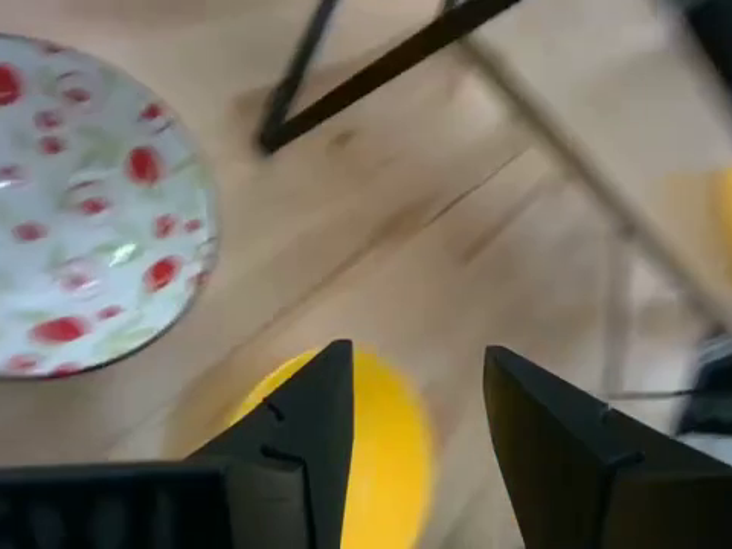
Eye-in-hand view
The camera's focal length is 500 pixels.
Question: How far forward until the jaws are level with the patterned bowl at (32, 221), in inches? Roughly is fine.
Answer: The patterned bowl at (32, 221) is 4 in ahead.

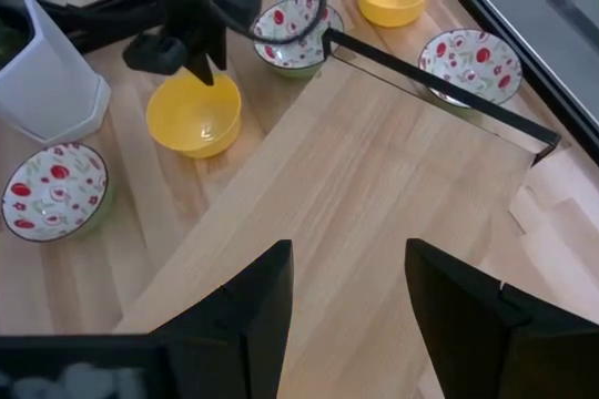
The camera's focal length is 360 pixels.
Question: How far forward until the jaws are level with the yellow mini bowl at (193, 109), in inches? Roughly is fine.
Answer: The yellow mini bowl at (193, 109) is 16 in ahead.

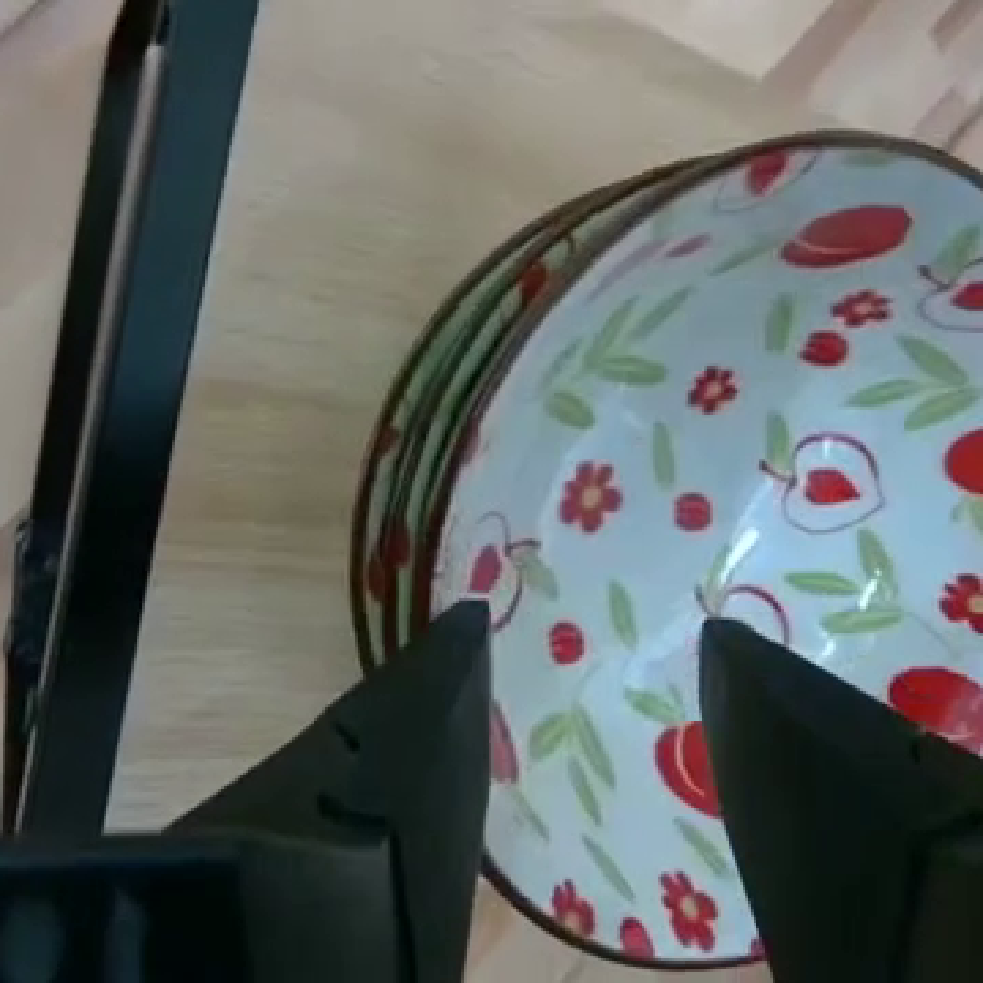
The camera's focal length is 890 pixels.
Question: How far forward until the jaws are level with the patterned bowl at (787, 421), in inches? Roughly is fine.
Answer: The patterned bowl at (787, 421) is 3 in ahead.

